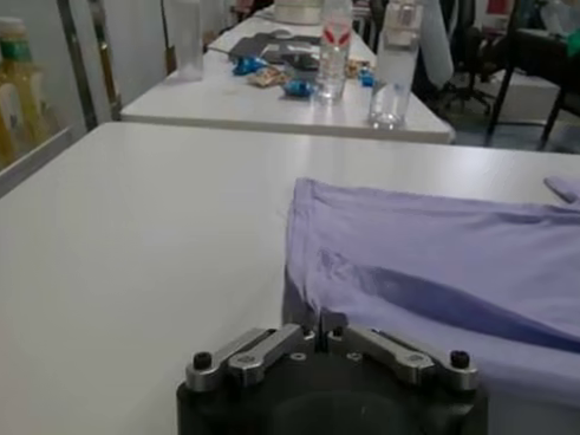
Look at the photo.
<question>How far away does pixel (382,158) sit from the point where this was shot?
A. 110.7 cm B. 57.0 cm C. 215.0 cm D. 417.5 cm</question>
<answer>B.</answer>
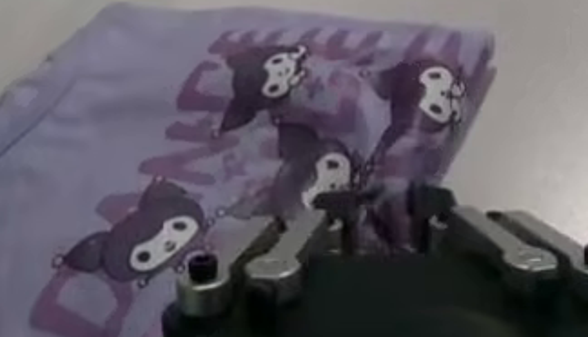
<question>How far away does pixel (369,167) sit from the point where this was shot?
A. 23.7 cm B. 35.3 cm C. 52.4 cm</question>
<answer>A.</answer>
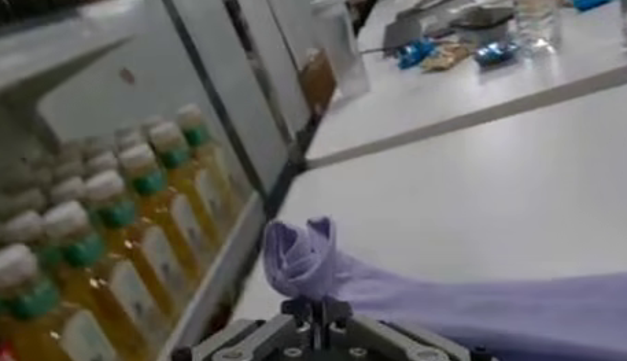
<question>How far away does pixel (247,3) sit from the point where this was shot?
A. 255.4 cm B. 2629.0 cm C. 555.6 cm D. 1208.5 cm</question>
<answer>A.</answer>
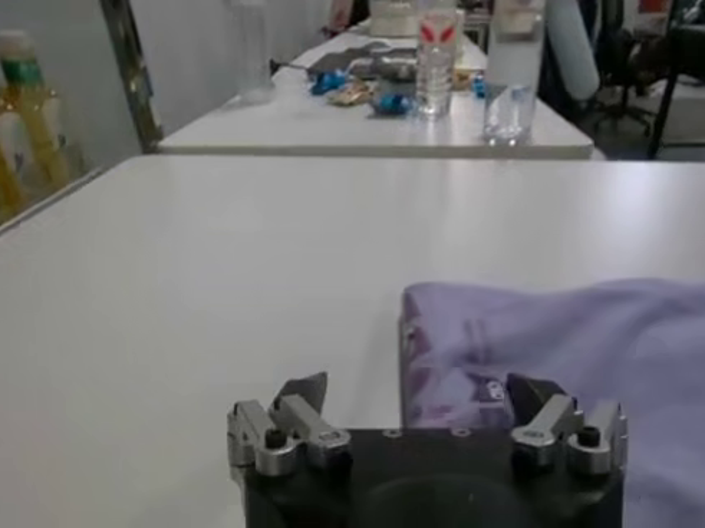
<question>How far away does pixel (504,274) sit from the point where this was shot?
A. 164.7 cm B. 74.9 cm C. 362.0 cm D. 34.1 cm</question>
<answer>D.</answer>
